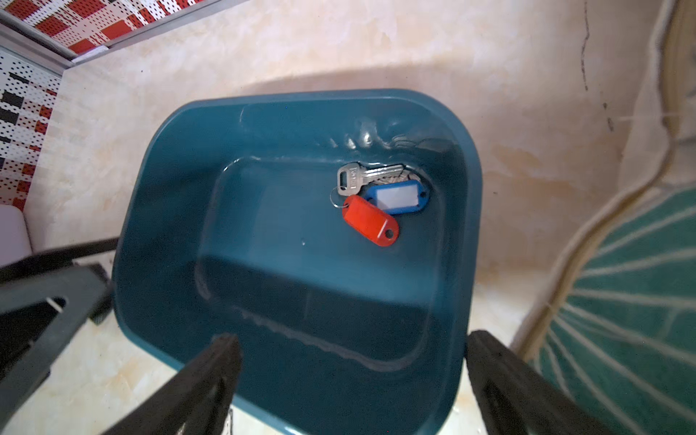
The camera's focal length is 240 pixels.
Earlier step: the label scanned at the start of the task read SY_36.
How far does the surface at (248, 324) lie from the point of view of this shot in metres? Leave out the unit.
0.202
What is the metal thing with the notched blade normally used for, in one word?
Unlocking
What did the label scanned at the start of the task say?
The label scanned at the start read SY_36.
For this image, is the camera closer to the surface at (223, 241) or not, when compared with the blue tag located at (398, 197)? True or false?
false
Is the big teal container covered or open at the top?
Open at the top
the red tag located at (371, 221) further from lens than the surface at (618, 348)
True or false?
true
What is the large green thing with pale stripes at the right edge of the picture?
Something like striped fabric
